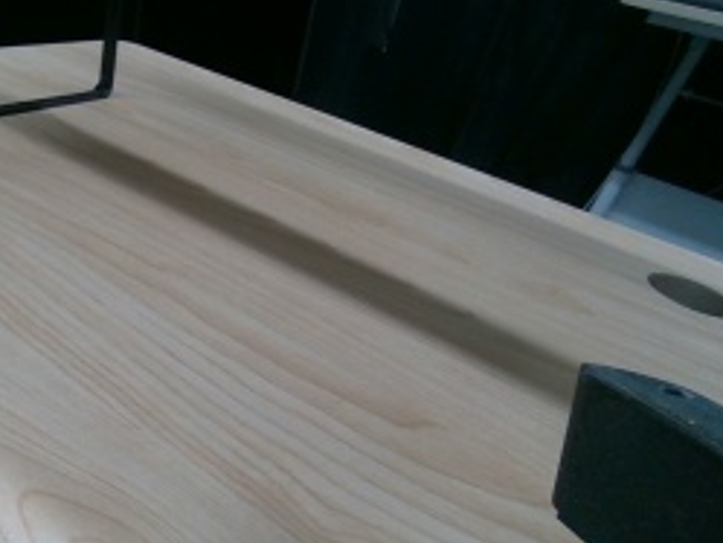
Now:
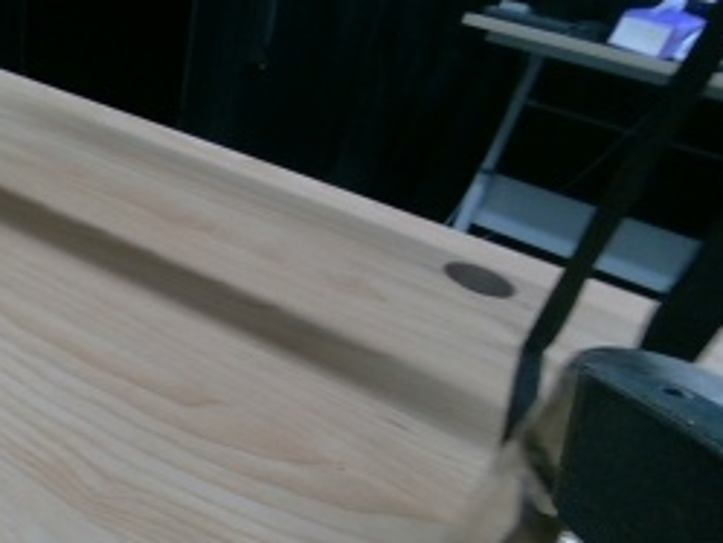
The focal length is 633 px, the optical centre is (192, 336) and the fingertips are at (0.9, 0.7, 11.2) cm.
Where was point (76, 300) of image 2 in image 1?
[258, 295]
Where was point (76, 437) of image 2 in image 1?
[288, 456]
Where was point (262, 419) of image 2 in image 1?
[487, 449]
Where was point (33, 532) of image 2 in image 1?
out of view
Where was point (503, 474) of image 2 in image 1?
out of view
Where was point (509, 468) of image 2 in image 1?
out of view
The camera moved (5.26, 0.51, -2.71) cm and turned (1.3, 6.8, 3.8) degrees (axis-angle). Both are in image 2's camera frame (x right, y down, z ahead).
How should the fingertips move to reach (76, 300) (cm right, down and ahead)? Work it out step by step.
Same point in image 1: (258, 295)
Lens distortion: small
Without the rotation = (258, 295) rotated by (-1.3, -6.8, -3.8) degrees = (180, 308)
Disparity in x = 180 - 76 = 104 px
Pixels from centre = 180 - 192 = -12 px
Depth = (focal length * move right - pixels from centre * move ahead) / disparity = (633 * 5.26 - (-12) * (-2.71)) / 104 = (3329.58 - 32.52) / 104 = 3297.06 / 104 = 31.7 cm
Right of the camera = (x - centre x) * depth / focal length = (76 - 192) * 31.7 / 633 = -5.8 cm
Down from the camera = (y - centre y) * depth / focal length = (300 - 336) * 31.7 / 633 = -1.8 cm
From the fingertips = (right, down, depth) - fingertips = (-5.8, -1.8, 31.7) - (0.9, 0.7, 11.2) = (-6.7, -2.5, 20.5) cm
If I closed now, would that point be between the fingertips? no
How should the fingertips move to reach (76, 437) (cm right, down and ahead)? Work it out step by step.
Same point in image 1: (288, 456)
Lens distortion: small
Without the rotation = (288, 456) rotated by (-1.3, -6.8, -3.8) degrees = (221, 465)
Disparity in x = 221 - 76 = 145 px
Pixels from centre = 221 - 192 = 29 px
Depth = (focal length * move right - pixels from centre * move ahead) / disparity = (633 * 5.26 - 29 * (-2.71)) / 145 = (3329.58 - (-78.59)) / 145 = 3408.17 / 145 = 23.5 cm
Right of the camera = (x - centre x) * depth / focal length = (76 - 192) * 23.5 / 633 = -4.3 cm
Down from the camera = (y - centre y) * depth / focal length = (437 - 336) * 23.5 / 633 = 3.7 cm
From the fingertips = (right, down, depth) - fingertips = (-4.3, 3.7, 23.5) - (0.9, 0.7, 11.2) = (-5.2, 3.0, 12.3) cm
If I closed now, would that point be between the fingertips? no
